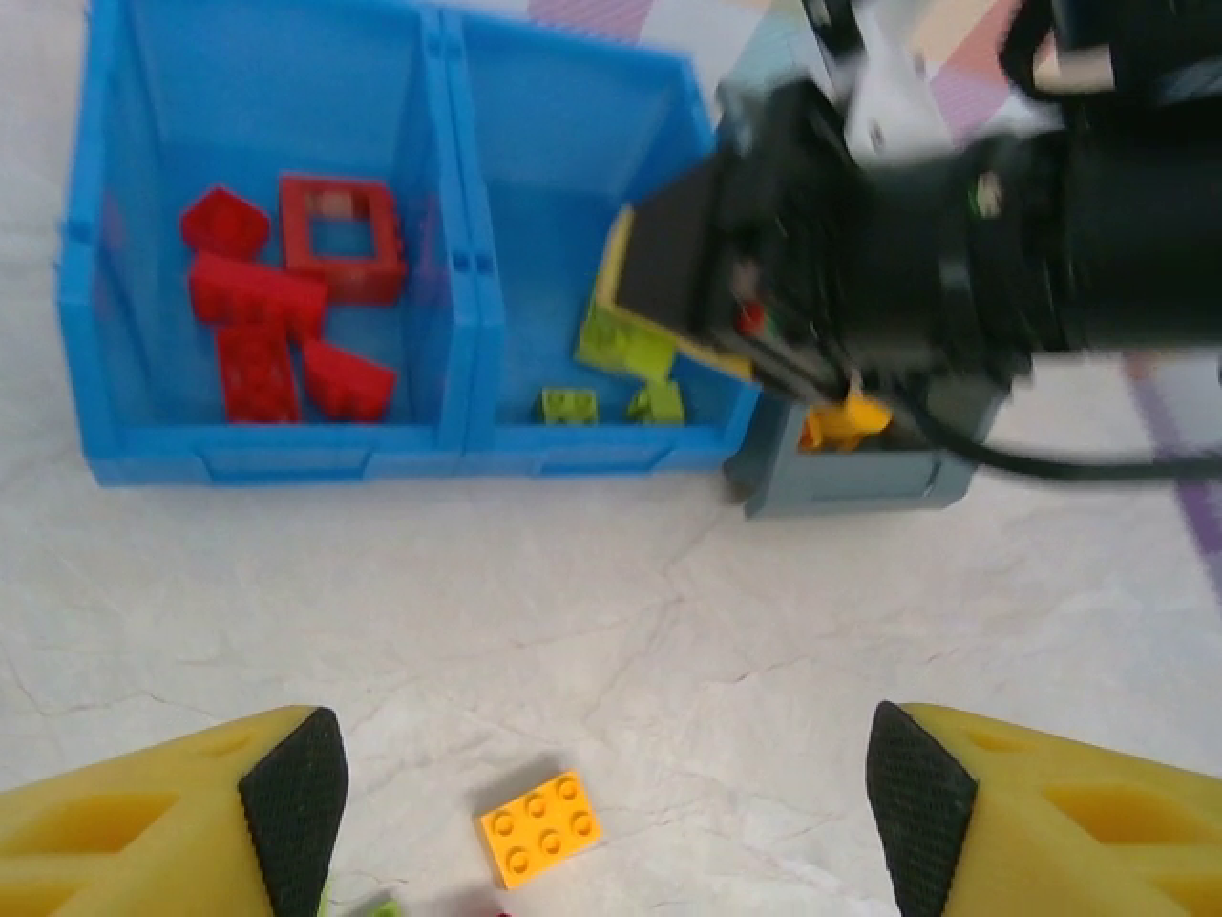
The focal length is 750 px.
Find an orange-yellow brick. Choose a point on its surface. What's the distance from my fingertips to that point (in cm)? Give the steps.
Where the fingertips would meet: pixel (606, 744), depth ≈ 9.3 cm
Orange-yellow brick: pixel (548, 822), depth ≈ 33.0 cm
Forward = object depth - fingertip depth = 33.0 - 9.3 = 23.7 cm
Right of the fingertips ≈ -2.3 cm
Down from the fingertips ≈ 12.5 cm
Distance = √(forward² + right² + down²) = √(23.7² + (-2.3)² + 12.5²) = 26.9 cm
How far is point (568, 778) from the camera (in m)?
0.34
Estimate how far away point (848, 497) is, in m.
0.43
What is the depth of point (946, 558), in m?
0.50
